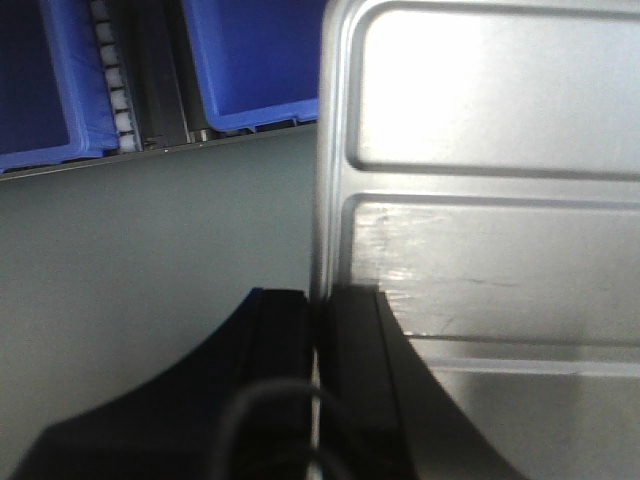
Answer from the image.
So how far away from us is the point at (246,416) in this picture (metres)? Somewhere near 0.068 metres.
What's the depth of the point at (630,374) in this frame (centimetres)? That's 13.5 centimetres.
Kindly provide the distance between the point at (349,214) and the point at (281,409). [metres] The distance is about 0.061 metres.
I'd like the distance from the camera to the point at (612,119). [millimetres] Around 121 millimetres.
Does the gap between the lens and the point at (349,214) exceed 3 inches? yes
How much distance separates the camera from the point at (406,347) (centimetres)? Roughly 9.3 centimetres from the viewpoint.
